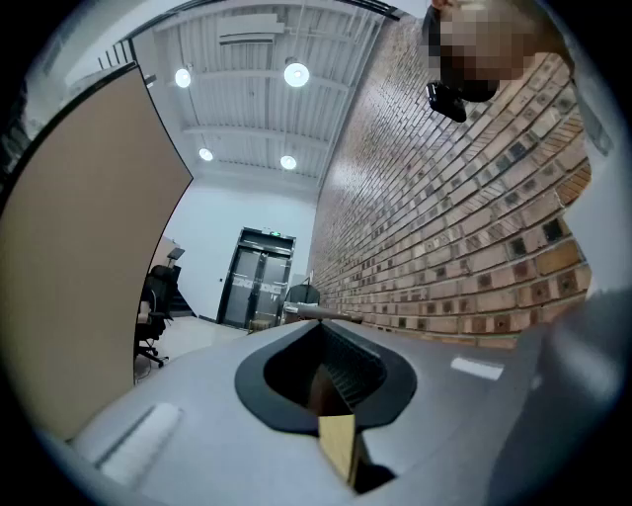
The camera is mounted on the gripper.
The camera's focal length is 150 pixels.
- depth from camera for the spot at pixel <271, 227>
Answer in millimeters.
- It's 4561 millimeters away.
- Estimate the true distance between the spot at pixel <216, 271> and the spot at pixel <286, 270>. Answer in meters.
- The distance is about 2.067 meters.
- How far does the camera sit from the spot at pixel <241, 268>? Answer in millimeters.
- Looks like 4088 millimeters.
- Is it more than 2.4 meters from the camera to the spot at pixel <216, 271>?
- Yep
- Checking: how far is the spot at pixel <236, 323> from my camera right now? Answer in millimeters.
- About 3608 millimeters.
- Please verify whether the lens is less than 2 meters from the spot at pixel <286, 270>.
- Nope
